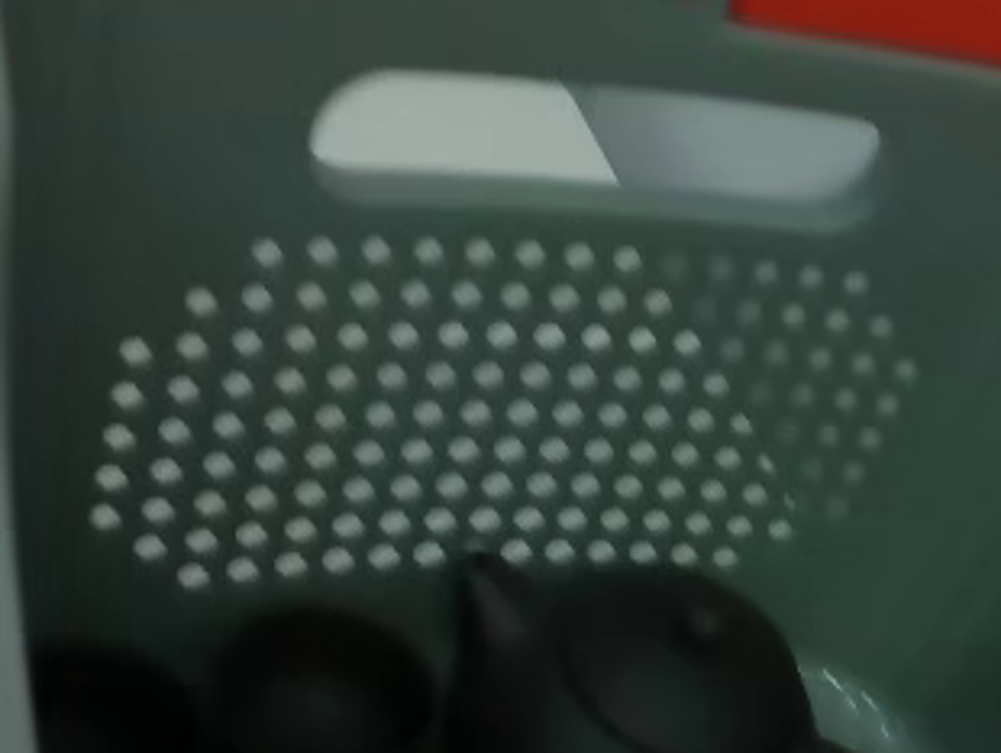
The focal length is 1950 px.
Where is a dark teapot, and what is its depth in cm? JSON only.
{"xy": [640, 751], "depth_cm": 38.7}
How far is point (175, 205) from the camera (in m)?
0.32
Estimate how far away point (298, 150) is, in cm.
32.3
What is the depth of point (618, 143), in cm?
62.1
